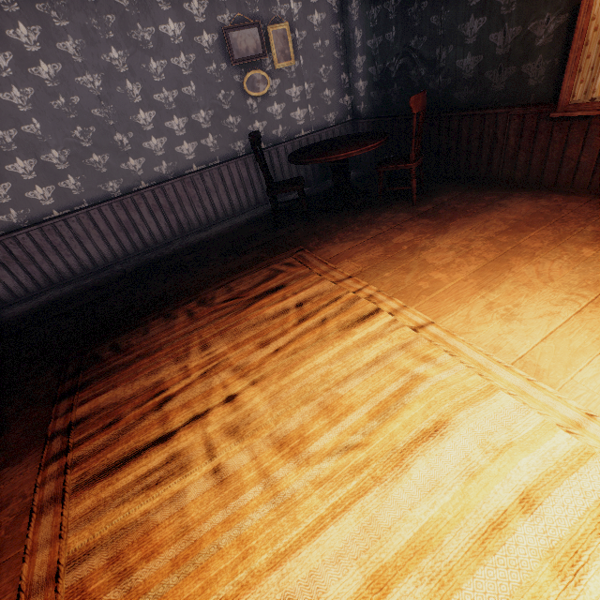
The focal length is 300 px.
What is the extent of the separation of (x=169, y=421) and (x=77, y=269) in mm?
3753

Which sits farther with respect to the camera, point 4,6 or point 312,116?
point 312,116

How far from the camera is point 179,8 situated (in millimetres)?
3861

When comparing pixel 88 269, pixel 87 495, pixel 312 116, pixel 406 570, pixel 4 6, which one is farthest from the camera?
pixel 312 116

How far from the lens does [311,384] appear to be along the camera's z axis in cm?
189

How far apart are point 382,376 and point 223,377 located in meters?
1.08

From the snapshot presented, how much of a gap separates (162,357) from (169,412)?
595 mm

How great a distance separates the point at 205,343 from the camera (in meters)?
2.46

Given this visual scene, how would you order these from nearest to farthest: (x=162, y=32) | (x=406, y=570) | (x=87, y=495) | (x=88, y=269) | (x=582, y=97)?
(x=406, y=570) < (x=87, y=495) < (x=582, y=97) < (x=162, y=32) < (x=88, y=269)

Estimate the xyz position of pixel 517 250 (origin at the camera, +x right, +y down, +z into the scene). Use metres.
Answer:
(1.91, -0.43, 2.64)

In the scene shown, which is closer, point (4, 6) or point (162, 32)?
point (4, 6)

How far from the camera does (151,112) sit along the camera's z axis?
4.15 m

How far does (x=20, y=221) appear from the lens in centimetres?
396

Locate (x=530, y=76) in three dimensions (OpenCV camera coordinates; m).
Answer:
(2.43, -2.37, 3.17)

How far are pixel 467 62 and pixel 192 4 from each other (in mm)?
3565

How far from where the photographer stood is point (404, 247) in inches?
123

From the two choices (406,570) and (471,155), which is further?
(471,155)

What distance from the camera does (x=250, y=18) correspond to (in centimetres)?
426

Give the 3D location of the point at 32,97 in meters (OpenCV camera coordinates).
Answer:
(-3.17, -2.39, 3.55)

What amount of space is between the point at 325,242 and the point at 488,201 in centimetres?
198

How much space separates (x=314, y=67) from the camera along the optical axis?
16.2 ft

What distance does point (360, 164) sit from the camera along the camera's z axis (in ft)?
19.6

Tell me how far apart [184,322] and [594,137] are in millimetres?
4352
